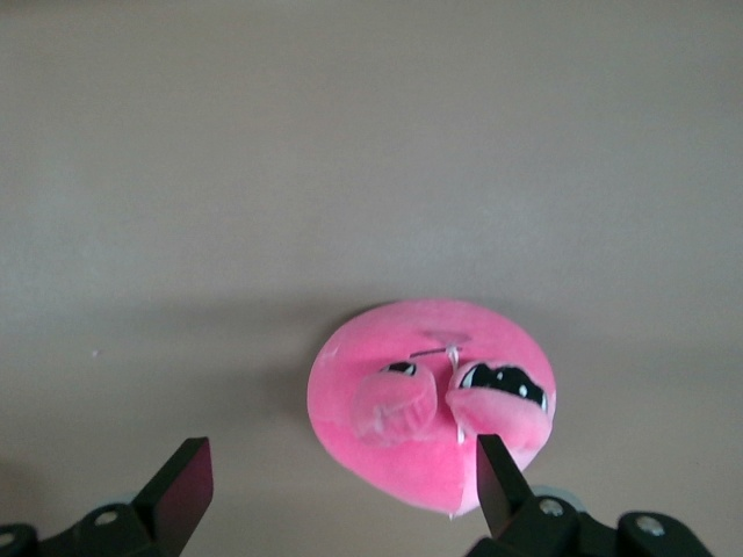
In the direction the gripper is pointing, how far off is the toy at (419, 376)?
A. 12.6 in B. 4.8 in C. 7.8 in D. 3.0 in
D
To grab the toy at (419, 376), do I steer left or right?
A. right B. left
A
